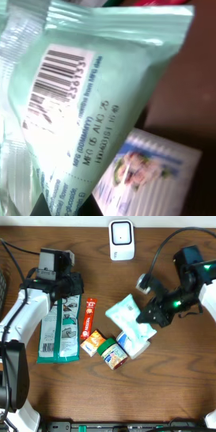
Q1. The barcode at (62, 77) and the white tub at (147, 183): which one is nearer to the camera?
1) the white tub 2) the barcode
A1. 2) the barcode

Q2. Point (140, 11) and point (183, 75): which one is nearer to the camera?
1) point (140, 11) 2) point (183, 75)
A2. 1) point (140, 11)

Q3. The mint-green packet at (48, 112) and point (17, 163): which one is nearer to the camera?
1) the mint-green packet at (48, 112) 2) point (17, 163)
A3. 1) the mint-green packet at (48, 112)

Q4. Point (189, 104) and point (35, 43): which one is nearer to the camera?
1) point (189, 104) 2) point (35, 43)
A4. 2) point (35, 43)

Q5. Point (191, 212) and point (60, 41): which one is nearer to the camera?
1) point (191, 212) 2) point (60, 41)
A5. 2) point (60, 41)

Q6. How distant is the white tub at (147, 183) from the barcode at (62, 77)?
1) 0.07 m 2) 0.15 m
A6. 2) 0.15 m

